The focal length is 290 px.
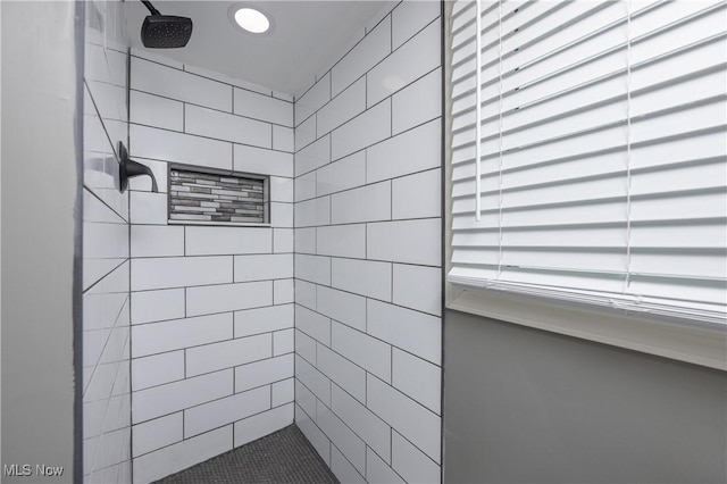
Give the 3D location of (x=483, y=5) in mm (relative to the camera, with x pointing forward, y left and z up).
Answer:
(676, -277, 548)

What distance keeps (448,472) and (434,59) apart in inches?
44.3

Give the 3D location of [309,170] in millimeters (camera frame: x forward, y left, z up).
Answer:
(1433, 264, 348)

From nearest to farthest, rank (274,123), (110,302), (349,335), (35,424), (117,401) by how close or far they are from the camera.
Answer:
(35,424), (110,302), (117,401), (349,335), (274,123)

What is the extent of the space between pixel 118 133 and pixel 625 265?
1.16 m

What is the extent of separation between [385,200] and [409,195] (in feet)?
0.35

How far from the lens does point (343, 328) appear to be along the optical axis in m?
1.19

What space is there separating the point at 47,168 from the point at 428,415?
0.94 metres

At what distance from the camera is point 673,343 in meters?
0.44

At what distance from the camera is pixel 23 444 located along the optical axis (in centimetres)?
29

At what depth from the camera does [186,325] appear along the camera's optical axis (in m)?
1.29

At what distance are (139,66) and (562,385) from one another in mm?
1741

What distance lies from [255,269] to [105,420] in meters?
0.95

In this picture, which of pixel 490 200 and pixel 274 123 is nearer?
pixel 490 200

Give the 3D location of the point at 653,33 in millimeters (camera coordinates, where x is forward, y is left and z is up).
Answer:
(443, -440, 316)

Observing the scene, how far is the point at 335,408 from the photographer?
1244 millimetres

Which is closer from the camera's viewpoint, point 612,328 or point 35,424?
point 35,424

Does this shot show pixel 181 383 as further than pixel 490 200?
Yes

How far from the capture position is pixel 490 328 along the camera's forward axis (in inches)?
27.0

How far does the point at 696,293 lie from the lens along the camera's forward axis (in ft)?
1.33

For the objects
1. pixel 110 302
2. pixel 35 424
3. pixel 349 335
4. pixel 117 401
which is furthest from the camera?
pixel 349 335

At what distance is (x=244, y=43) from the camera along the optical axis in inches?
45.9

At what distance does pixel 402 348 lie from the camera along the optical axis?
3.00 ft
